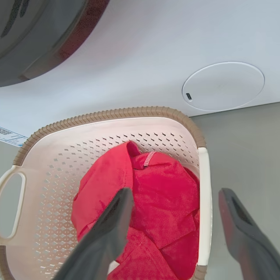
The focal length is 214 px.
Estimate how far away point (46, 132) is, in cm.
30.4
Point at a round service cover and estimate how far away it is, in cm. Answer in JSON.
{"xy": [222, 85], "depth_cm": 26.0}
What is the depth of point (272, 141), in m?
0.33
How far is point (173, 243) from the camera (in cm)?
29.6
